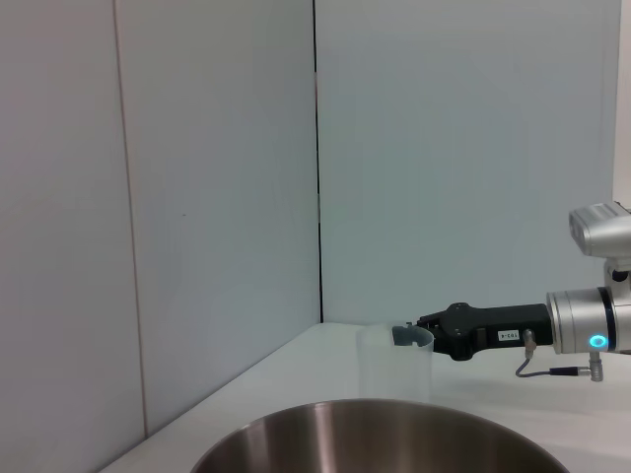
(1) distance camera the cup at column 395, row 365
Round it.
Solution: 56 cm
(2) Figure out whether the surface at column 91, row 96 or the pale panelled wall at column 197, row 196 is nearer the camera.
Solution: the surface at column 91, row 96
(3) I'd like the distance from the camera to the surface at column 327, row 419. Round it.
Solution: 42 cm
(4) Please identify which of the surface at column 589, row 429 and the surface at column 440, row 248 is nearest the camera.
Solution: the surface at column 589, row 429
(5) Give me the depth of the surface at column 565, row 235. Round it.
Solution: 79 cm
